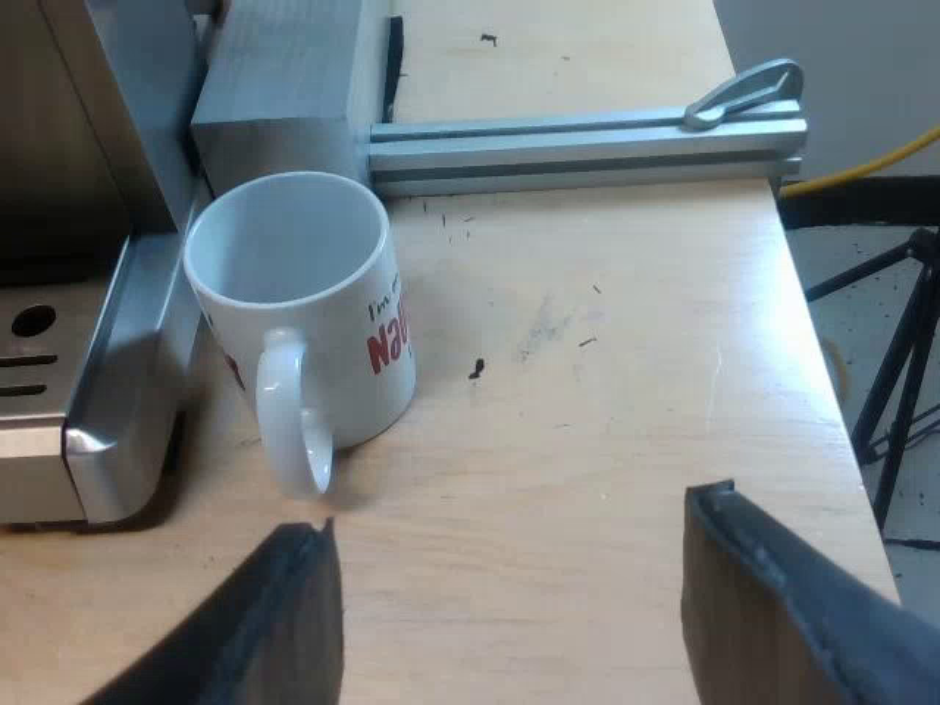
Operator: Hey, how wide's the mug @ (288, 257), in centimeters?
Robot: About 7.8 cm.
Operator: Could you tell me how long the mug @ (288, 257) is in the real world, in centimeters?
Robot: It's 12.3 cm long.
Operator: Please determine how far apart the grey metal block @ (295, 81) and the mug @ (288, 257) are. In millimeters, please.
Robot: ~108 mm
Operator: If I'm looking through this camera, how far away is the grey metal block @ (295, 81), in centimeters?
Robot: I'd say 46.3 cm.
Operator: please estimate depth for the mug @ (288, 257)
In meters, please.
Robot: Close to 0.414 m.
